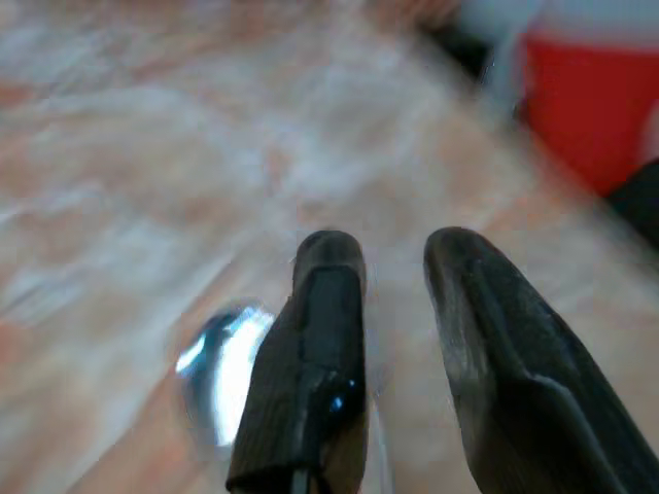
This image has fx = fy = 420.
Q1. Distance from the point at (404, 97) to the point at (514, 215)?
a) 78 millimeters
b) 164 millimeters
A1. b

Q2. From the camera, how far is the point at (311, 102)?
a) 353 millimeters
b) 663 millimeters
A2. a

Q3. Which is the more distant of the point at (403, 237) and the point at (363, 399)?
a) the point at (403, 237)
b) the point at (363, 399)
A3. a

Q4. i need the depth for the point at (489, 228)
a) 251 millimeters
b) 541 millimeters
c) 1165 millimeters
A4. a

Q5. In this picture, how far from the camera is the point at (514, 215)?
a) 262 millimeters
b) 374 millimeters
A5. a

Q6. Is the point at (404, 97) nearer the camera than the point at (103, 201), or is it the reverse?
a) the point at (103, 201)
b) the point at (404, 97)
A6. a

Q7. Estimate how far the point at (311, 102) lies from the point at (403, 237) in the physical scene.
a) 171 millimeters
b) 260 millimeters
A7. a

